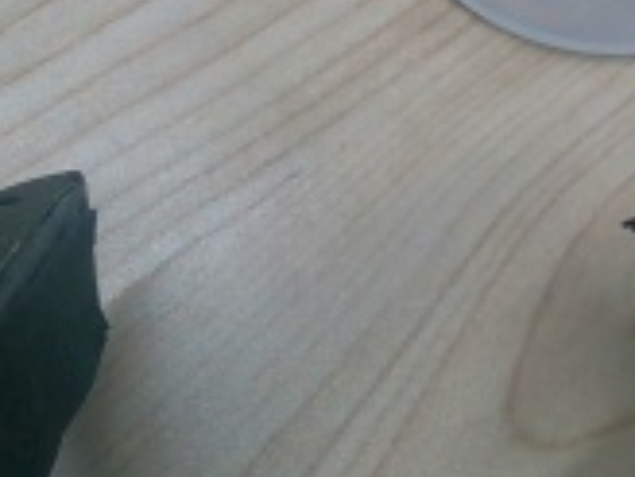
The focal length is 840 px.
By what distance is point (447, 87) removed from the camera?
124 millimetres

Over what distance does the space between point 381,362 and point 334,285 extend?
0.040 feet

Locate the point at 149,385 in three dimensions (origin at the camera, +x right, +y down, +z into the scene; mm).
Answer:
(-21, 18, 104)

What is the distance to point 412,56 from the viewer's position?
0.415ft

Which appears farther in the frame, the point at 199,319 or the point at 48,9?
the point at 48,9

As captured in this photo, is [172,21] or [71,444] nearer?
[71,444]

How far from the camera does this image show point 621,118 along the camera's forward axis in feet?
0.400

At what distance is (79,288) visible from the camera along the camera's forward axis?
0.293 feet

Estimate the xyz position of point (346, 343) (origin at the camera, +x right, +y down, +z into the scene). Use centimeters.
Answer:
(0.4, 1.3, 10.7)

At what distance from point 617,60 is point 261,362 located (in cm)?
7.1

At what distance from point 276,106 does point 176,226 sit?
2.3cm

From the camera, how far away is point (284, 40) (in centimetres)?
12.8

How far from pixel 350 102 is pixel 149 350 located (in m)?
0.046

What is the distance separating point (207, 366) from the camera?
0.346ft

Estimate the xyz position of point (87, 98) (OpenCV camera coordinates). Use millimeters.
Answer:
(-34, -20, 123)

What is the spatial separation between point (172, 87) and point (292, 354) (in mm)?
45

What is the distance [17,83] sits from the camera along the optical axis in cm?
12.4

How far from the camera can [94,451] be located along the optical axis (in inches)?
3.98

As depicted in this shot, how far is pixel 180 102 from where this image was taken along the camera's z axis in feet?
0.402
